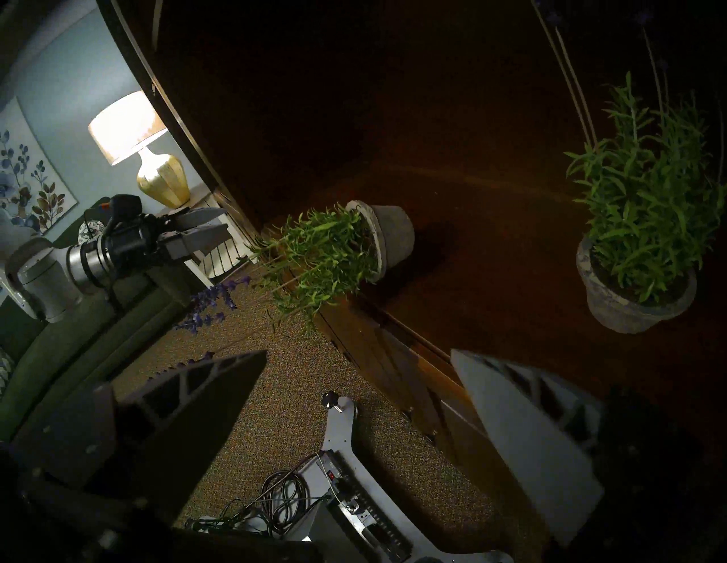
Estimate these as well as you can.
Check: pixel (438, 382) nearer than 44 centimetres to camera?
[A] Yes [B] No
[A] Yes
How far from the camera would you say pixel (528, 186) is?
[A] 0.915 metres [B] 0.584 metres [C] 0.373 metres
[C] 0.373 metres
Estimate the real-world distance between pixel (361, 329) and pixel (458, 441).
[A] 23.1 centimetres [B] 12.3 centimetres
[A] 23.1 centimetres
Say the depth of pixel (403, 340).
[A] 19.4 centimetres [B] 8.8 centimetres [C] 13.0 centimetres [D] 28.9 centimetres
[D] 28.9 centimetres
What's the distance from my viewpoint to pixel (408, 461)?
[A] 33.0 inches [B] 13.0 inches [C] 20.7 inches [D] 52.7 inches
[A] 33.0 inches
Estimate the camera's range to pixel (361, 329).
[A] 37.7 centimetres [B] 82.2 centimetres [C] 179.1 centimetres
[A] 37.7 centimetres
